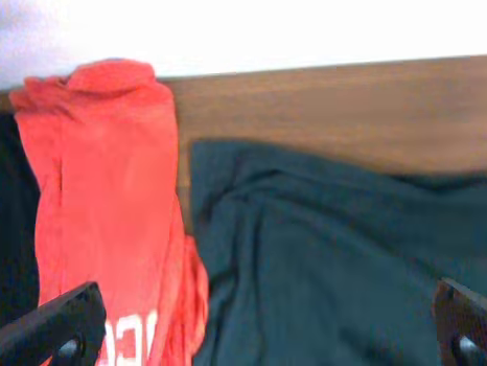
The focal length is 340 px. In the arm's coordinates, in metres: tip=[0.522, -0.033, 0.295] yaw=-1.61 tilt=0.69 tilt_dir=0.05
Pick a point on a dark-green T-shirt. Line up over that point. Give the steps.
Dark-green T-shirt: at (385, 272)
Where the gripper would land: (289, 268)
Error right in the picture: about 0.108 m
Error up in the picture: about -0.004 m
Picture right, in the arm's axes = (cos(yaw), sin(yaw)) = (cos(-1.61), sin(-1.61)) = (-0.039, -0.999)
Picture up, in the arm's axes = (-sin(yaw), cos(yaw)) = (0.999, -0.039)
Move = error right * picture right + error up * picture up = 0.108 * (-0.039, -0.999) + (-0.004) * (0.999, -0.039) = (-0.008, -0.108) m
Goal = tip + move = (0.522, -0.033) + (-0.008, -0.108) = (0.514, -0.141) m
Length of the move = sqrt((-0.008)^2 + (-0.108)^2) = 0.108 m
Lined up already (within 0.02 m)? 0.108 >= 0.02, so no
